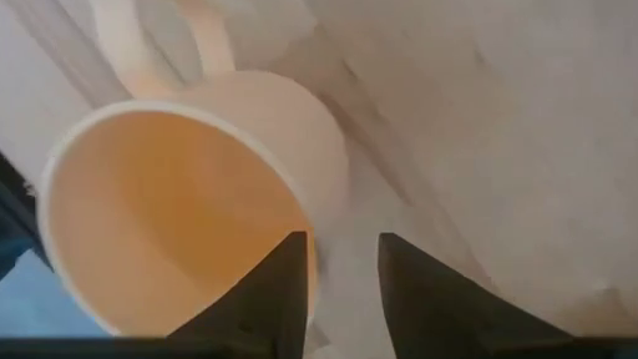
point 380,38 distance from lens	0.17 m
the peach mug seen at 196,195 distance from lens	0.18 m
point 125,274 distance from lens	0.14 m
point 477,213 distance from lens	0.19 m
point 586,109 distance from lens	0.17 m
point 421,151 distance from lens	0.18 m
